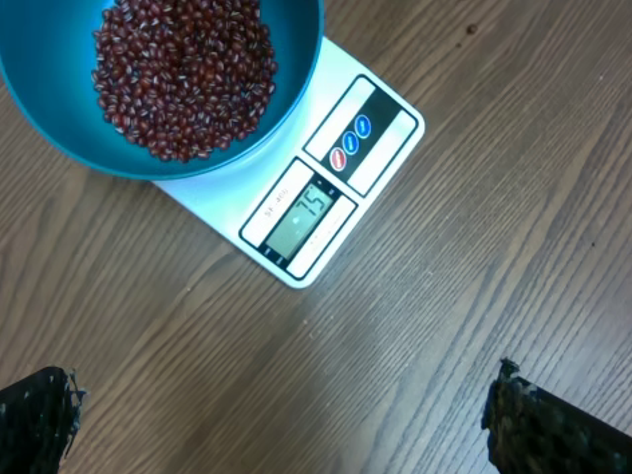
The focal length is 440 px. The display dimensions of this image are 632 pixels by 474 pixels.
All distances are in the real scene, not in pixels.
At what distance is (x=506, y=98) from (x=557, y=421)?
1.007ft

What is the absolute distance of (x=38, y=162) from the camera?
303 millimetres

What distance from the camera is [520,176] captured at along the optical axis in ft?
1.089

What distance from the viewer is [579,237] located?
1.094ft

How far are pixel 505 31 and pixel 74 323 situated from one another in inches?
15.16

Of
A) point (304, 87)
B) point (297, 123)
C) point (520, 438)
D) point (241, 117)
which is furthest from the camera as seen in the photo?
point (297, 123)

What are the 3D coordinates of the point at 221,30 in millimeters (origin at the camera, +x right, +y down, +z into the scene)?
(-61, -132, 274)

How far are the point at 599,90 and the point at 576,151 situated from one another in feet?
0.165

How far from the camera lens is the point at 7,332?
0.297 metres

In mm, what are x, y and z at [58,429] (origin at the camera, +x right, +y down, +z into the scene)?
(-54, 40, 86)

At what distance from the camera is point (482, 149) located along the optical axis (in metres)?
0.331

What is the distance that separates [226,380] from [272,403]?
37mm

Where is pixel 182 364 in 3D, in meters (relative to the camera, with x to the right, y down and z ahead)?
(-0.096, 0.092, 0.306)

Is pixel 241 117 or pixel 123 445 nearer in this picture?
pixel 241 117

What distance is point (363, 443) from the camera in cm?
31.5

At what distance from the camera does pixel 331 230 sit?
0.996ft

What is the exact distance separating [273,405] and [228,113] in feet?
0.670

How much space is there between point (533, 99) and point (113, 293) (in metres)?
0.342

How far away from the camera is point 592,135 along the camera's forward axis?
13.29 inches

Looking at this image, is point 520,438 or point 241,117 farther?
point 241,117

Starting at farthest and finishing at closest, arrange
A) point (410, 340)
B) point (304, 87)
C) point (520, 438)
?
point (410, 340), point (304, 87), point (520, 438)

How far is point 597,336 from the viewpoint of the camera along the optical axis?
0.332m

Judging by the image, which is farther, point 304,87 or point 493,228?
point 493,228
